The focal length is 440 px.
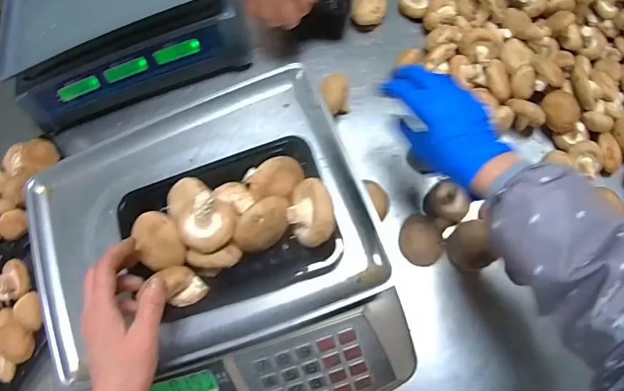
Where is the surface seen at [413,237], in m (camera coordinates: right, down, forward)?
(0.111, 0.045, 0.474)

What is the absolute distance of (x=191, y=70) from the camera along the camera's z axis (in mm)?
555

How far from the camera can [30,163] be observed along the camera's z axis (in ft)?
1.637

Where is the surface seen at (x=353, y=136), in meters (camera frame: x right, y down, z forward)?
(0.051, -0.072, 0.537)

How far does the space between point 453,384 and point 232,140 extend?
1.174 ft

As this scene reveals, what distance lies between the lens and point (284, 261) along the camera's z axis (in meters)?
0.389

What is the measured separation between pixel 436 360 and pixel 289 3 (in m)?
0.434

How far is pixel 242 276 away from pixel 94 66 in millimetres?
343

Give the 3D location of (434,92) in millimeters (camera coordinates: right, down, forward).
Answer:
(109, -90, 372)

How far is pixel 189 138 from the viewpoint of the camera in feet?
1.453

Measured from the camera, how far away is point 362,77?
22.04 inches

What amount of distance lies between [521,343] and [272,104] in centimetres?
38.4

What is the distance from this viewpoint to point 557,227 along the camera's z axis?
0.282 meters

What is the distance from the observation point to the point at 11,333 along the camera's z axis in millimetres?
430

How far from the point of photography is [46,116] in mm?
540

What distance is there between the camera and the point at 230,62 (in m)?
0.569
